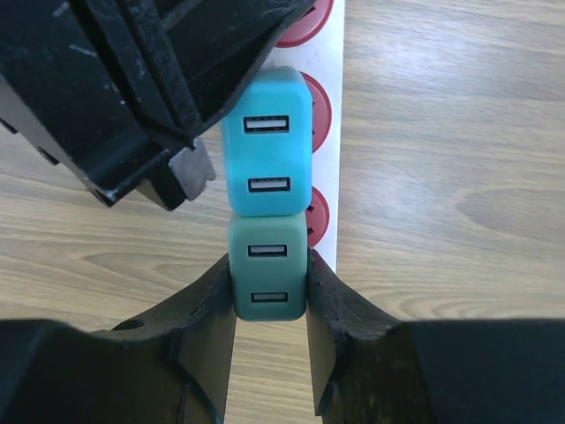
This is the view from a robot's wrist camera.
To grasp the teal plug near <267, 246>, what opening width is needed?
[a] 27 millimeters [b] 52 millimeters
[a] 27 millimeters
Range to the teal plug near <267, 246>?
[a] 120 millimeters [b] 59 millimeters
[a] 120 millimeters
